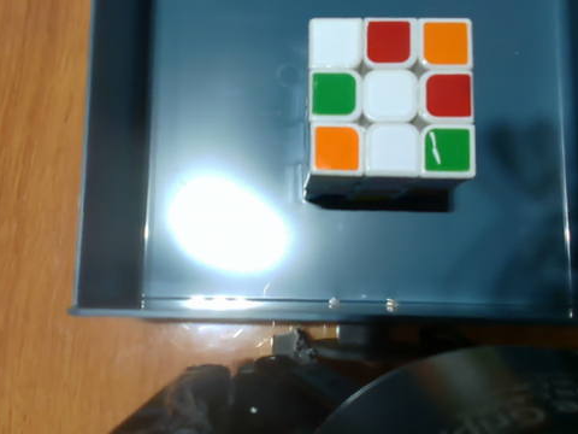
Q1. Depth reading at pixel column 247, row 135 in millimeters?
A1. 242 millimeters

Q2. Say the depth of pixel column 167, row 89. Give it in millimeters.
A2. 246 millimeters

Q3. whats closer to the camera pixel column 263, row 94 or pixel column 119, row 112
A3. pixel column 119, row 112

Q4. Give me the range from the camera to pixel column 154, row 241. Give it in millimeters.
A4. 234 millimeters

